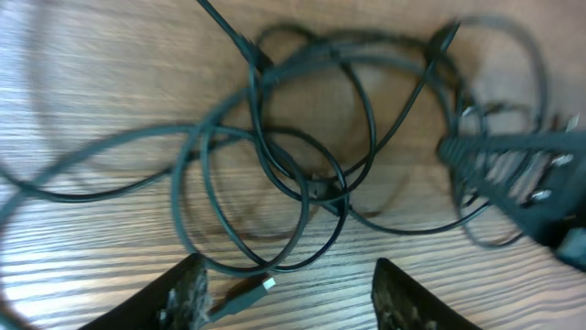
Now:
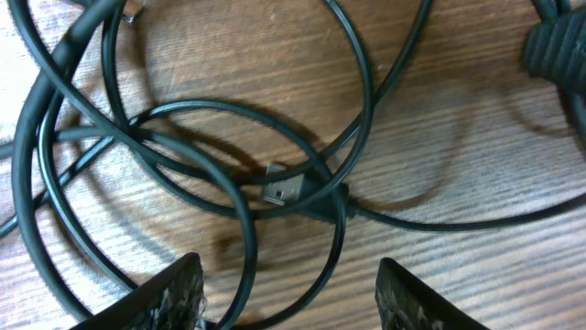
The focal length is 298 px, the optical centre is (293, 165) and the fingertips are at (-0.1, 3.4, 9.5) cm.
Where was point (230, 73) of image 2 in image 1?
[307, 119]
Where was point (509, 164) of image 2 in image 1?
[422, 204]
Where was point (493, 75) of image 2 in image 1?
[424, 155]
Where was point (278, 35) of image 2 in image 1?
[335, 107]
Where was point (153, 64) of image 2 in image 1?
[273, 104]
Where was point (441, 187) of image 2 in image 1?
[388, 209]
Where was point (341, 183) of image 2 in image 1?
[347, 194]
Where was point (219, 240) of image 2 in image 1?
[270, 213]
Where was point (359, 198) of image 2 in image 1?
[351, 205]
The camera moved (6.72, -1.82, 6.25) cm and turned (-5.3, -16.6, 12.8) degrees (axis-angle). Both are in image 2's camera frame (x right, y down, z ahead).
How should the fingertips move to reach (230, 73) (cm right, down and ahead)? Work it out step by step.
Same point in image 1: (307, 119)
Lens distortion: small
Without the rotation = (307, 119) rotated by (5.3, 16.6, -12.8) degrees = (383, 75)
Parallax in x = 383 - 230 = 153 px
Pixels from centre = 383 - 293 = 90 px
Depth = (focal length * move right - pixels from centre * move ahead) / parallax = (298 * 6.72 - 90 * 6.25) / 153 = (2002.56 - 562.5) / 153 = 1440.06 / 153 = 9.4 cm
Right of the camera = (x - centre x) * depth / focal length = (230 - 293) * 9.4 / 298 = -2.0 cm
Down from the camera = (y - centre y) * depth / focal length = (73 - 165) * 9.4 / 298 = -2.9 cm
From the fingertips = (right, down, depth) - fingertips = (-2.0, -2.9, 9.4) - (-0.1, 3.4, 9.5) = (-1.9, -6.3, -0.1) cm
Between the fingers? no
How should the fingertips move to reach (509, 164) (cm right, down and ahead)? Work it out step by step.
Same point in image 1: (422, 204)
Lens distortion: small
Without the rotation = (422, 204) rotated by (5.3, 16.6, -12.8) degrees = (545, 135)
Parallax in x = 545 - 509 = 36 px
Pixels from centre = 545 - 293 = 252 px
Depth = (focal length * move right - pixels from centre * move ahead) / parallax = (298 * 6.72 - 252 * 6.25) / 36 = (2002.56 - 1575) / 36 = 427.56 / 36 = 11.9 cm
Right of the camera = (x - centre x) * depth / focal length = (509 - 293) * 11.9 / 298 = 8.6 cm
Down from the camera = (y - centre y) * depth / focal length = (164 - 165) * 11.9 / 298 = 0.0 cm
From the fingertips = (right, down, depth) - fingertips = (8.6, 0.0, 11.9) - (-0.1, 3.4, 9.5) = (8.7, -3.4, 2.4) cm
Between the fingers? no
